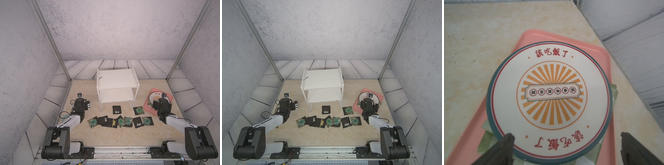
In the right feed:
Q1. What's the remaining forward stroke to the round printed plate @ (551, 95)? Answer in a sentence.
A1. That'd be 9 cm.

Q2. how far left-right is the round printed plate @ (551, 95) relative to the hand
Tell me briefly.
A2. 3 cm left, more or less.

